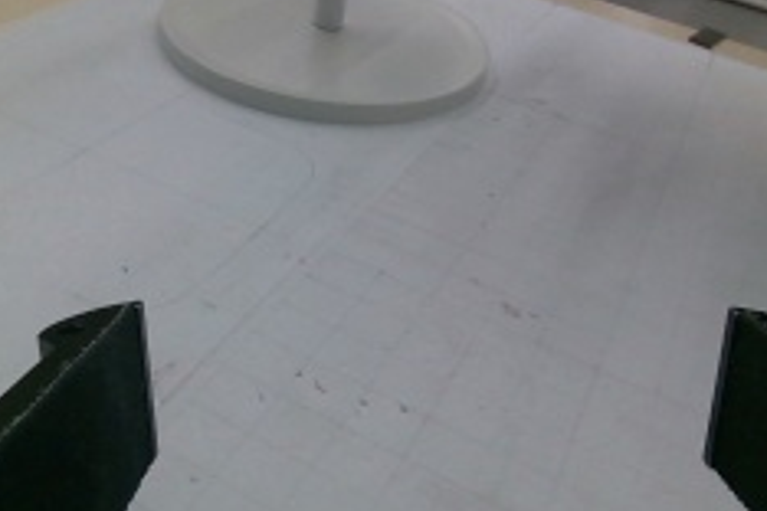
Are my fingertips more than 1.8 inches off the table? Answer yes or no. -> Yes
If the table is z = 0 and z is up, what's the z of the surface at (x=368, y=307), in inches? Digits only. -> 0.0
